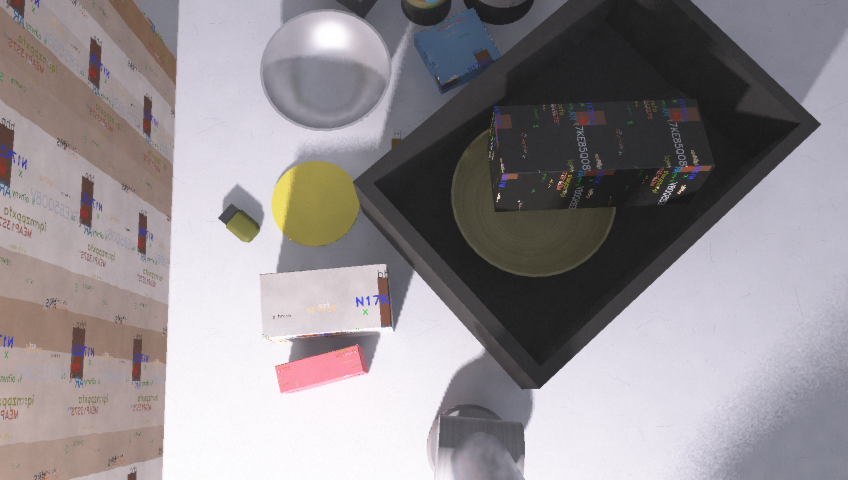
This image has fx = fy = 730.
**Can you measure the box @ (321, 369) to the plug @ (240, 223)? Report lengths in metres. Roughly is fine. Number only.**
0.19

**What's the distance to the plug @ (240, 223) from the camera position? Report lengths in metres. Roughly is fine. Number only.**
0.80

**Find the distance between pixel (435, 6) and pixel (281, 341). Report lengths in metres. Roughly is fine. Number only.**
0.41

